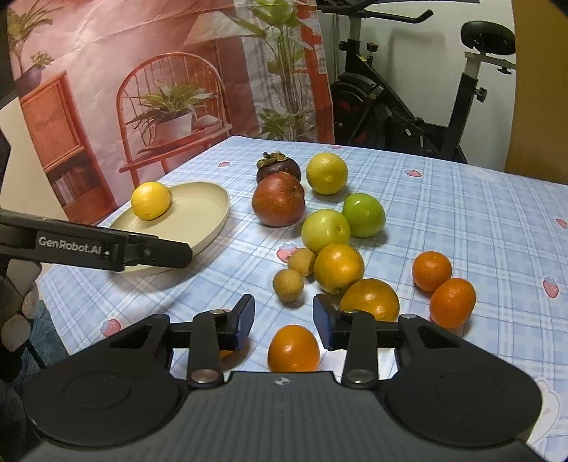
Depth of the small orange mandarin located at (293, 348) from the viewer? 5.4 in.
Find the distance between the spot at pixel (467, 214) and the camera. 11.1 in.
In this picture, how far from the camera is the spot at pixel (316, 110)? 44.8 in.
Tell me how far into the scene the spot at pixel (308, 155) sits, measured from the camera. 19.2 in.
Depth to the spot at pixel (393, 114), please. 31.9 in.
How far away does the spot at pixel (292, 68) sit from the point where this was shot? 39.0 in.
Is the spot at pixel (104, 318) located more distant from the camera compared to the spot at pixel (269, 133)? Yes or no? No.
